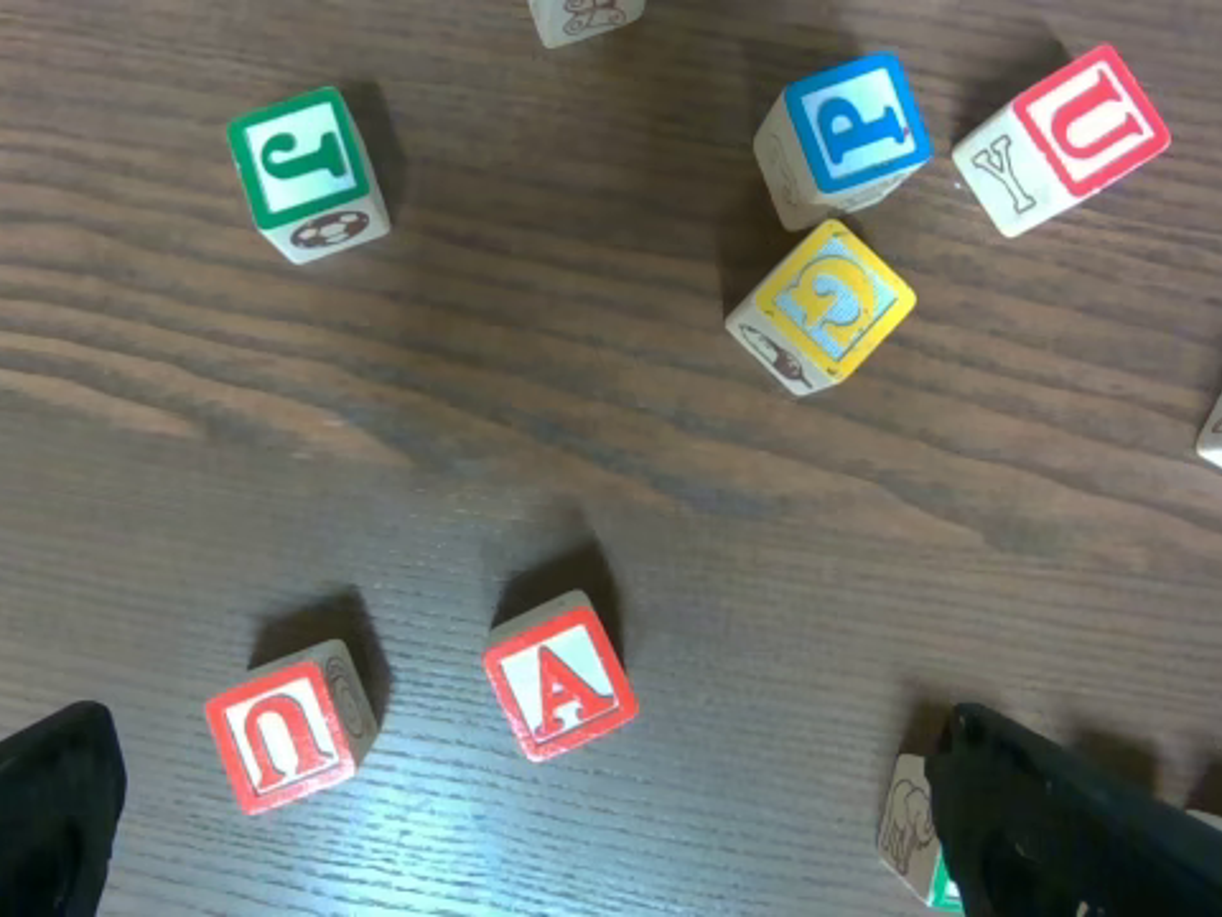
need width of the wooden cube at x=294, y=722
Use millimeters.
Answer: roughly 39 millimeters
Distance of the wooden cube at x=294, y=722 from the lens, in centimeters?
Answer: roughly 20.0 centimeters
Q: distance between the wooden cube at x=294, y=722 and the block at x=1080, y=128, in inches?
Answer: roughly 9.5 inches
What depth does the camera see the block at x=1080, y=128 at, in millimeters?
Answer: roughly 201 millimeters
